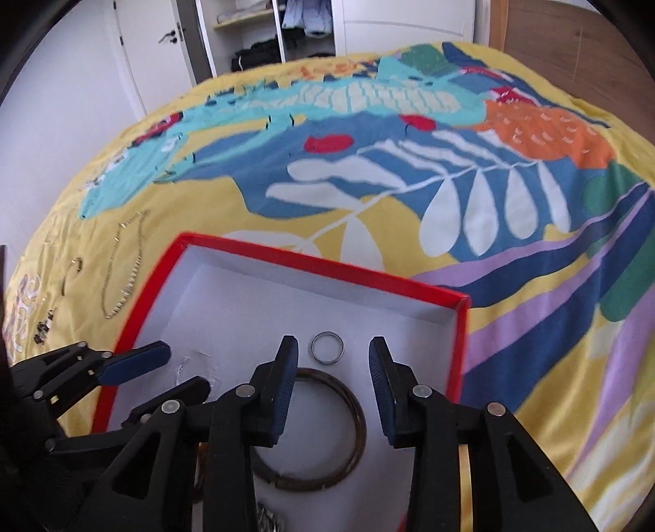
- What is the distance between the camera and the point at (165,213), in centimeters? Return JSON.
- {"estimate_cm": 24.0}
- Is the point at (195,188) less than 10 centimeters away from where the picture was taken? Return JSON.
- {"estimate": false}
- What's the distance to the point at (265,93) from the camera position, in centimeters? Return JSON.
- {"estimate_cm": 46.7}
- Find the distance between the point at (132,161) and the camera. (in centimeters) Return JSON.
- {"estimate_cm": 38.5}
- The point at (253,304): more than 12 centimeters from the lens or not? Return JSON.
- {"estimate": true}
